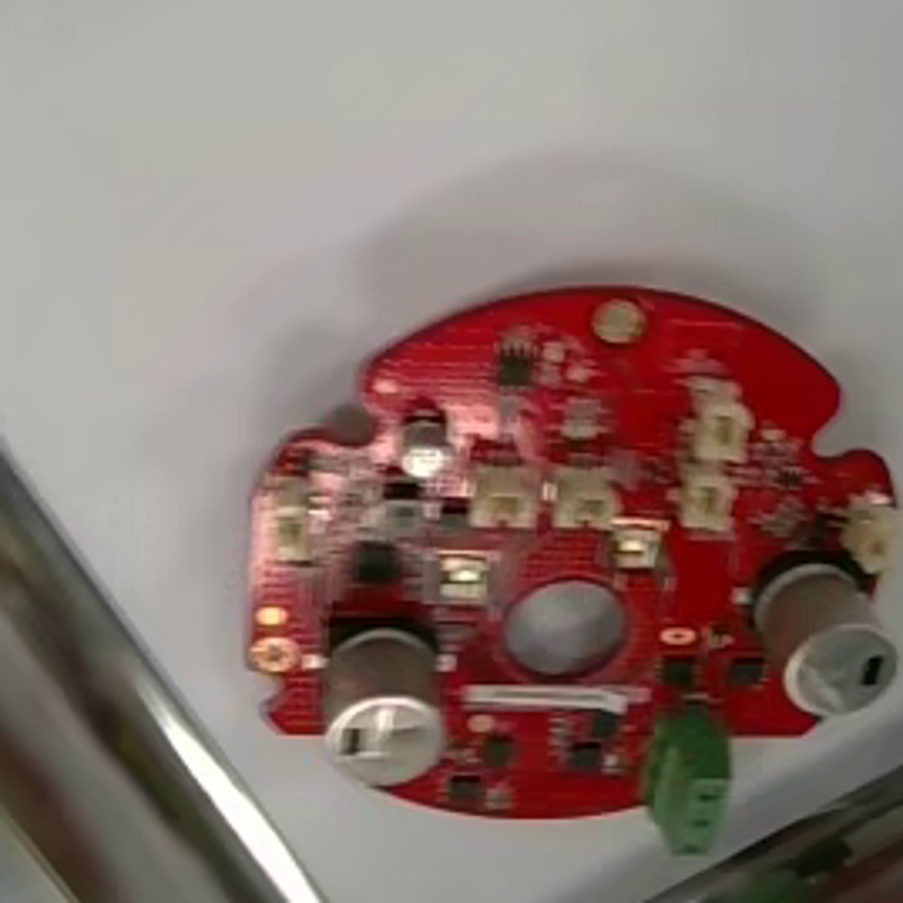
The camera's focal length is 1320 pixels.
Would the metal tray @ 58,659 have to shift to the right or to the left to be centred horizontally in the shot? right
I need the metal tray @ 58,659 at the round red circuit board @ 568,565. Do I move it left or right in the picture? right
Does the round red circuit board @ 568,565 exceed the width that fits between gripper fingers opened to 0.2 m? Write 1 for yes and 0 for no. 0
